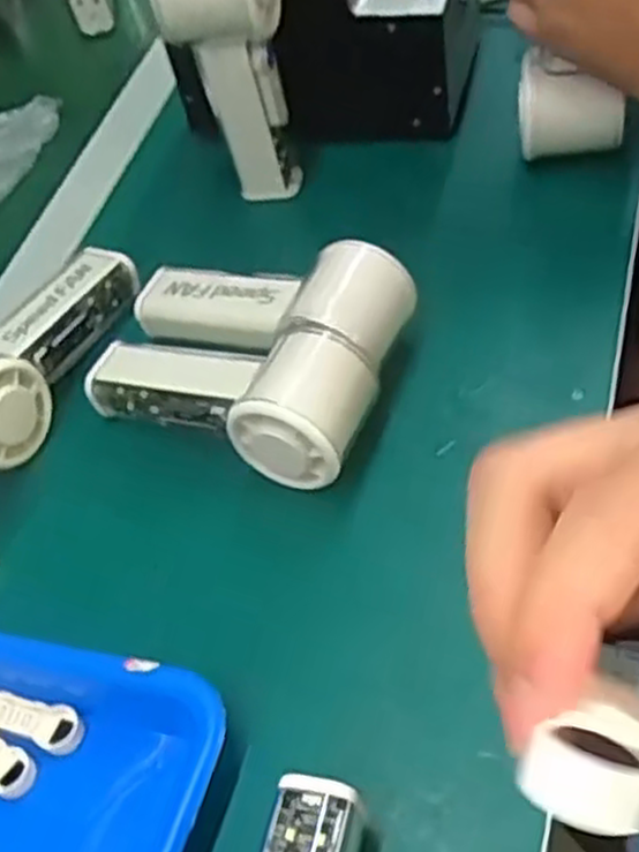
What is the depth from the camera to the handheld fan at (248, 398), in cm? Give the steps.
Edge pixels: (112, 343), (356, 439)
Actual size across the line of sight ≈ 13.3 cm
Size in pixels = √((356 − 112)² + (439 − 343)²) = 262 px
Focal length ≈ 890 px
Depth = focal length × actual size / size in pixels = 890 × 13.3 / 262 = 45.2 cm
